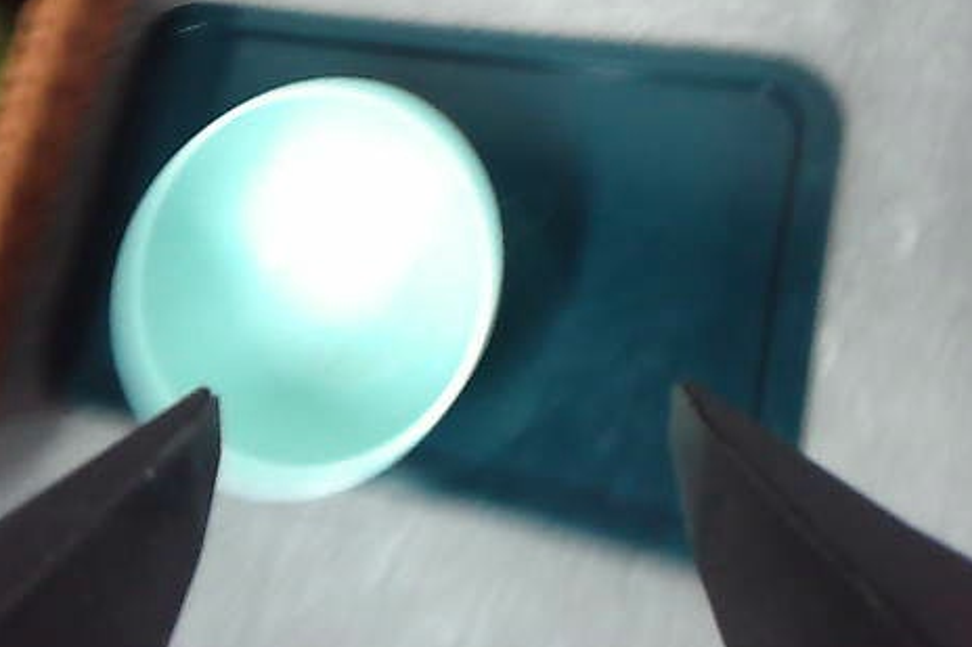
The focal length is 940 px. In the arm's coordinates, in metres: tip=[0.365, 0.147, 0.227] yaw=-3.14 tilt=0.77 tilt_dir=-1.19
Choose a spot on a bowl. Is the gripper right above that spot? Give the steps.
Bowl: pixel (304, 279)
Going straight down, the gripper lands at: (643, 475)
Error right in the picture ≈ -0.112 m
Error up in the picture ≈ 0.066 m
Picture right, in the arm's axes = (cos(yaw), sin(yaw)) = (cos(-3.14), sin(-3.14)) = (-1.000, -0.002)
Picture up, in the arm's axes = (-sin(yaw), cos(yaw)) = (0.002, -1.000)
Move = error right × picture right + error up × picture up = -0.112 × (-1.000, -0.002) + 0.066 × (0.002, -1.000) = (0.112, -0.066) m
New position = tip + move = (0.365, 0.147) + (0.112, -0.066) = (0.477, 0.081) m
Length of the move = √(0.112² + (-0.066)²) = 0.130 m
Lined up (within 0.02 m)? 0.130 ≥ 0.02, so no
